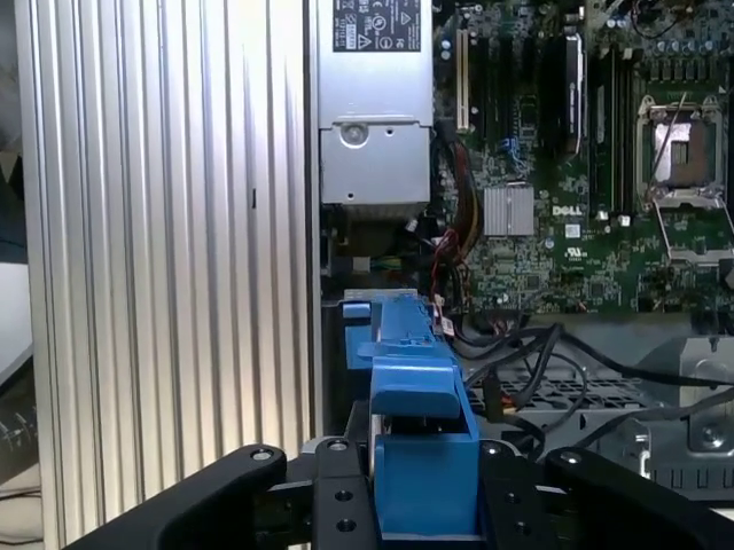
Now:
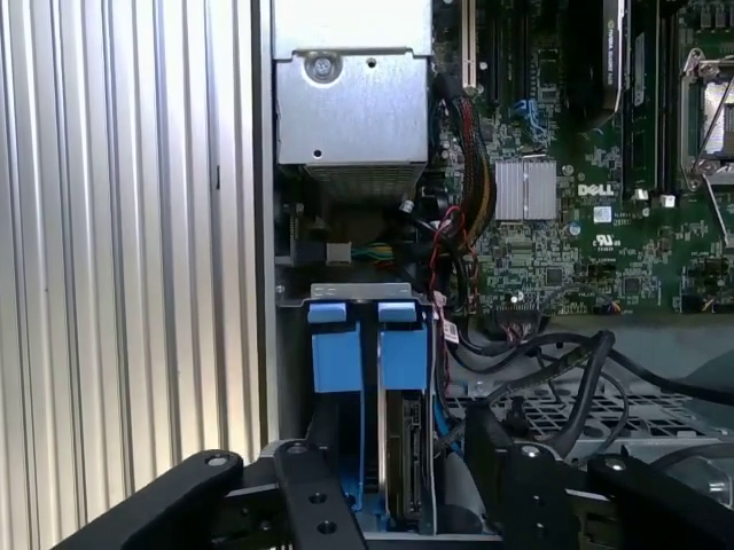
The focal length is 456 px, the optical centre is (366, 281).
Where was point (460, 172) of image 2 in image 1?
[455, 197]
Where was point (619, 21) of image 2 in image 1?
[579, 83]
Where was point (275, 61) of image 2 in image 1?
[320, 129]
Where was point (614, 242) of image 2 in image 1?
[582, 253]
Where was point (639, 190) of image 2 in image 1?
[601, 212]
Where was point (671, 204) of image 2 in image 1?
[627, 223]
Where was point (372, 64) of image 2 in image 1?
[390, 132]
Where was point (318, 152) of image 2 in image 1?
[351, 195]
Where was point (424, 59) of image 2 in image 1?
[428, 128]
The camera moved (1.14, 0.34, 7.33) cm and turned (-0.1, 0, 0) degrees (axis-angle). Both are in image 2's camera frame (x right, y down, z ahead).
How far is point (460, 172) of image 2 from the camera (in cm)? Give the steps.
Same point in image 1: (455, 197)
Lens distortion: small
Corrected for the turn = (455, 197) rotated by (0.1, 0, 0) degrees = (455, 196)
Shift in y = 196 − 172 = 24 px
Pixels from centre = 196 − 281 = -85 px
Depth = (focal length × move down − pixels from centre × move ahead) ÷ shift = (456 × 0.34 − (-85) × 7.33) ÷ 24 = (155.04 − (-623.05)) ÷ 24 = 778.09 ÷ 24 = 32.4 cm
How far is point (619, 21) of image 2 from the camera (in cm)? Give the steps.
Same point in image 1: (579, 83)
Lens distortion: small
Corrected for the turn = (579, 83) rotated by (0.1, 0, 0) degrees = (579, 82)
Shift in y = 82 − 21 = 61 px
Pixels from centre = 82 − 281 = -199 px
Depth = (focal length × move down − pixels from centre × move ahead) ÷ shift = (456 × 0.34 − (-199) × 7.33) ÷ 61 = (155.04 − (-1458.67)) ÷ 61 = 1613.71 ÷ 61 = 26.5 cm
